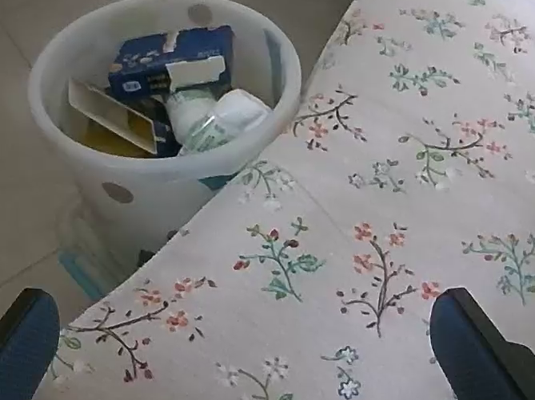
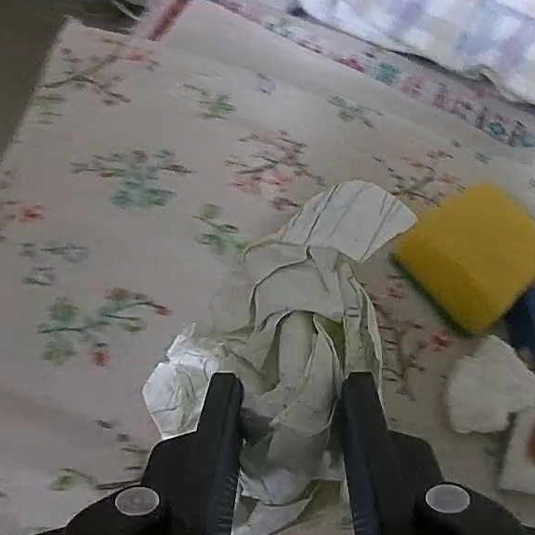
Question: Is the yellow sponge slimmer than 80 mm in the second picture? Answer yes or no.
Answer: yes

